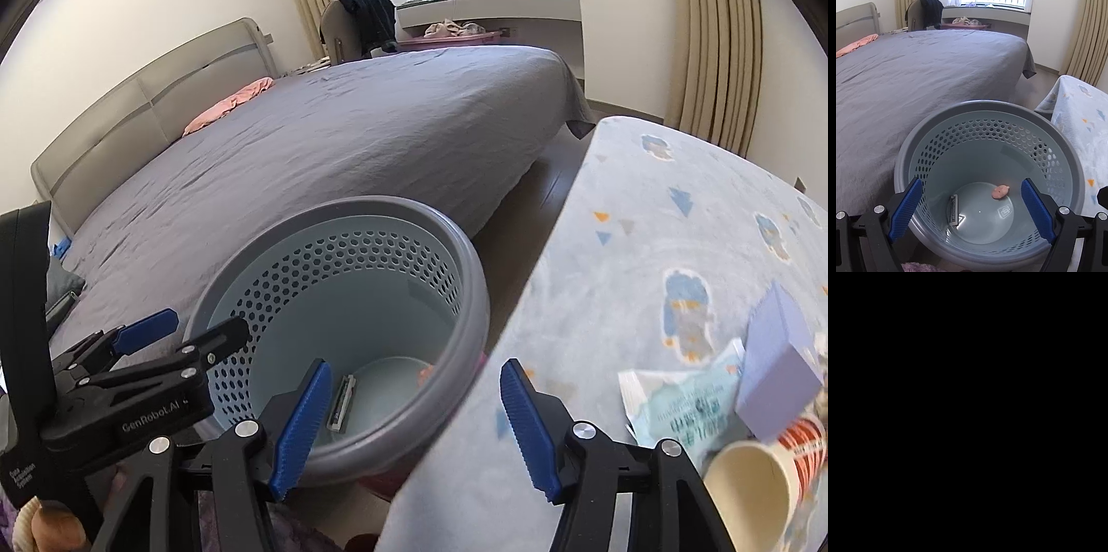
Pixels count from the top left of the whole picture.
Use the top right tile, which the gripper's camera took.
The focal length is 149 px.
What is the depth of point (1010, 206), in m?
0.374
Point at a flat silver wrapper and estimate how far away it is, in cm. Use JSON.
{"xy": [954, 209], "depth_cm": 36.9}
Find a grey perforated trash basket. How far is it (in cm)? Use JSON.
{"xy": [986, 113], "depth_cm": 27.9}
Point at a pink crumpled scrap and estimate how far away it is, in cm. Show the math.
Pixel: (1000, 191)
Edge pixels: (991, 196), (1009, 187)
Apparent size = √((1009 - 991)² + (196 - 187)²) = 20 px
True size ≈ 5.5 cm
Depth = focal length × true size / apparent size = 149 × 5.5 / 20 = 41.0 cm
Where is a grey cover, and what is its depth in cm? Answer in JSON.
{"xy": [887, 87], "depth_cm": 28.4}
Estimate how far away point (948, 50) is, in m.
0.483
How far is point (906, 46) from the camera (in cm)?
60.1
